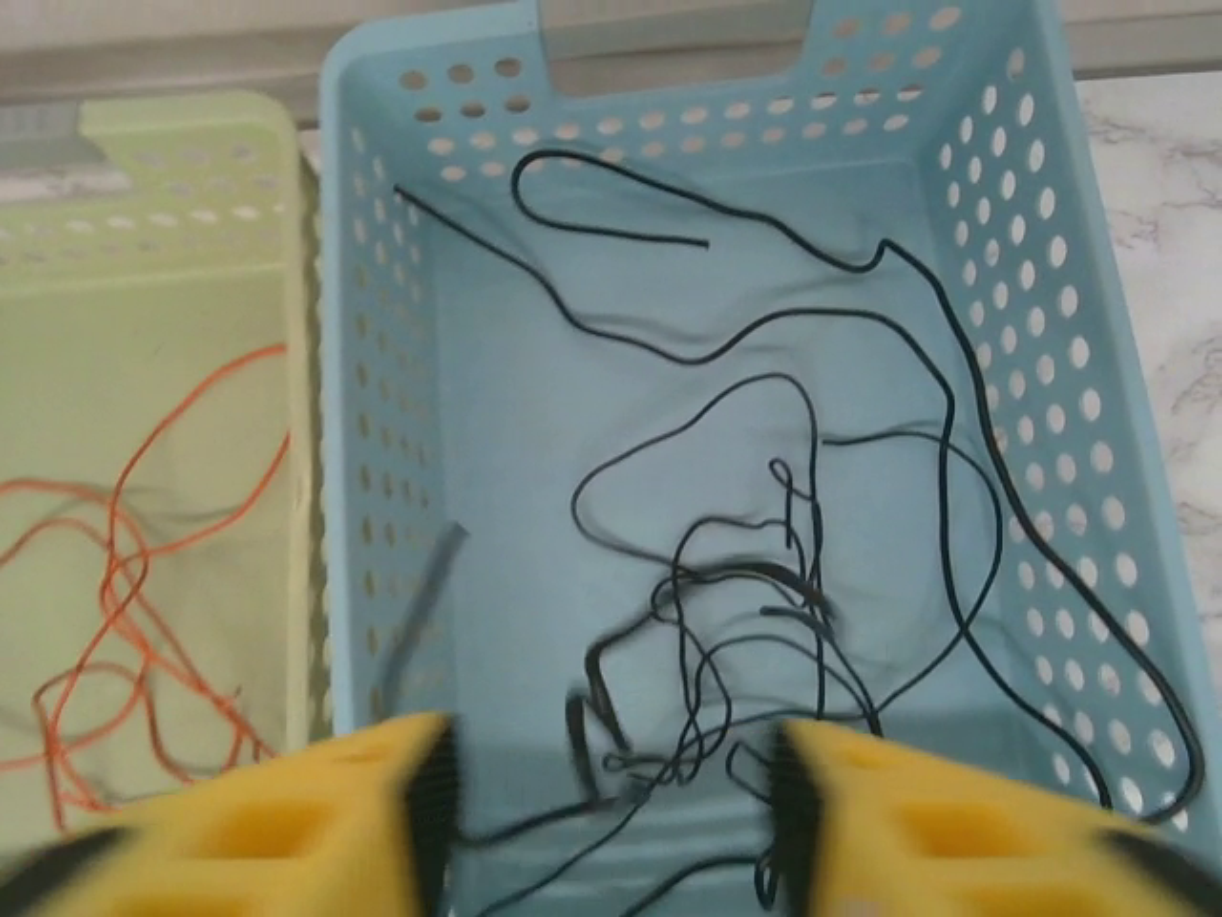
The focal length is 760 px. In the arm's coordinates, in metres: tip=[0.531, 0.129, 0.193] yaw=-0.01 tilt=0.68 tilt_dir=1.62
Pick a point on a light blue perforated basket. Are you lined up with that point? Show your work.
Light blue perforated basket: at (363, 476)
Spot straight below the gripper: (639, 678)
Gap right in the image ≈ -0.075 m
Gap up in the image ≈ 0.056 m
Image right, in the arm's axes = (cos(yaw), sin(yaw)) = (cos(-0.01), sin(-0.01)) = (1.000, -0.010)
Image up, in the arm's axes = (-sin(yaw), cos(yaw)) = (0.010, 1.000)
Move = gap right · image right + gap up · image up = -0.075 · (1.000, -0.010) + 0.056 · (0.010, 1.000) = (-0.074, 0.057) m
Target = tip + move = (0.531, 0.129) + (-0.074, 0.057) = (0.457, 0.186) m
Length of the move = √((-0.074)² + 0.057²) = 0.093 m
Lined up (within 0.02 m)? 0.093 ≥ 0.02, so no
